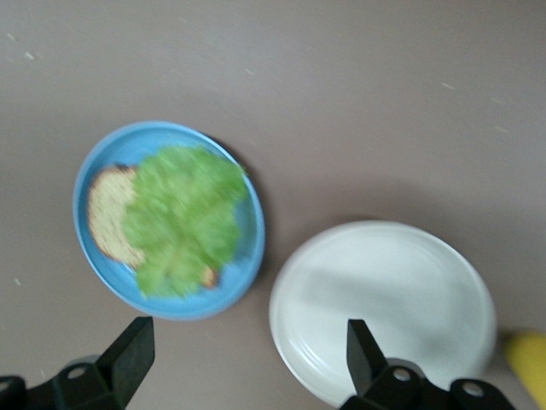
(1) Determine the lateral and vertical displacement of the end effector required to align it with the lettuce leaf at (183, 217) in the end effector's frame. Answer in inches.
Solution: Shift 2.8 in to the left and 1.3 in up.
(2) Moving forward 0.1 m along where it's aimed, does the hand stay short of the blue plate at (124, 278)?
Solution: yes
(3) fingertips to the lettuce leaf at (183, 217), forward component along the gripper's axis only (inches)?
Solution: The lettuce leaf at (183, 217) is 5.7 in ahead.
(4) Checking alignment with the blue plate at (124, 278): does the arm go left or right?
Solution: Easy: left.
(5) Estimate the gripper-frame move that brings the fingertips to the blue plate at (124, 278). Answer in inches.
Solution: The TCP reaches the blue plate at (124, 278) after a tool-frame translation of 5.8 in to the left, 1.5 in down and 7.2 in forward.
